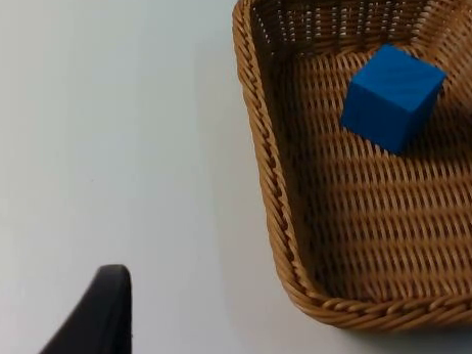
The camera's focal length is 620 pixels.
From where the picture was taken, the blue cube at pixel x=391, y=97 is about 440 mm away.
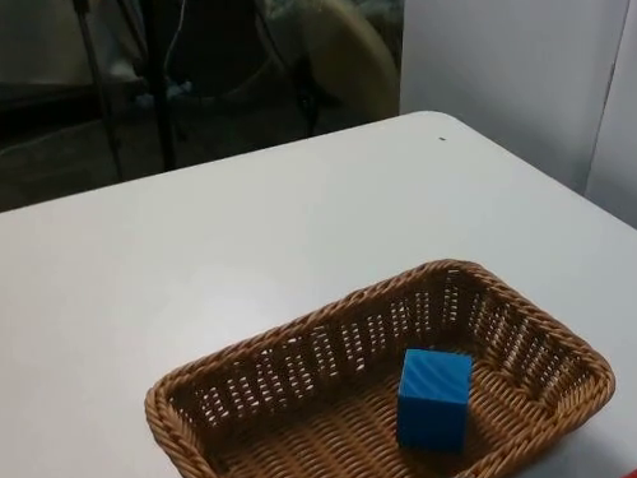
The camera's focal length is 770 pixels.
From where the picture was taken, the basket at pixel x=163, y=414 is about 503 mm away.
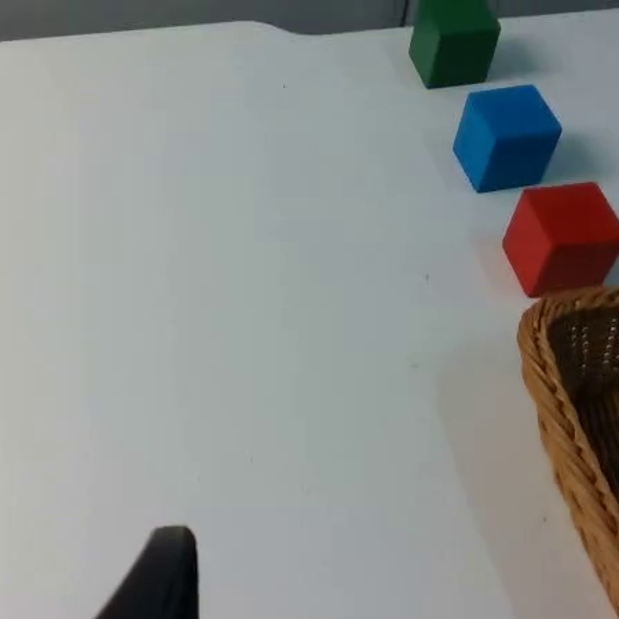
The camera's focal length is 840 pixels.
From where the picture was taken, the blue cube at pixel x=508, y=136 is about 564 mm away.
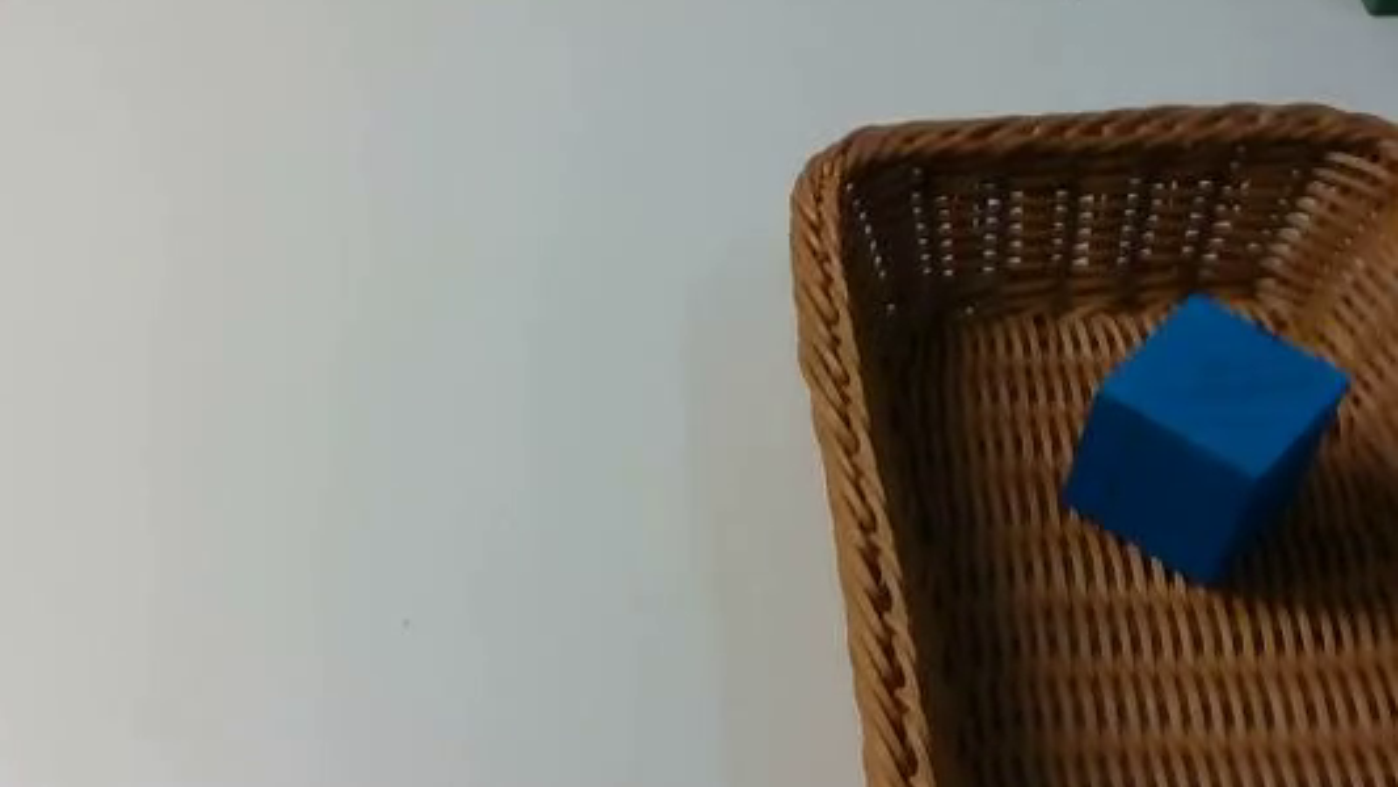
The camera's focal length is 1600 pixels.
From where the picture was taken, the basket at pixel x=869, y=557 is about 413 mm away.
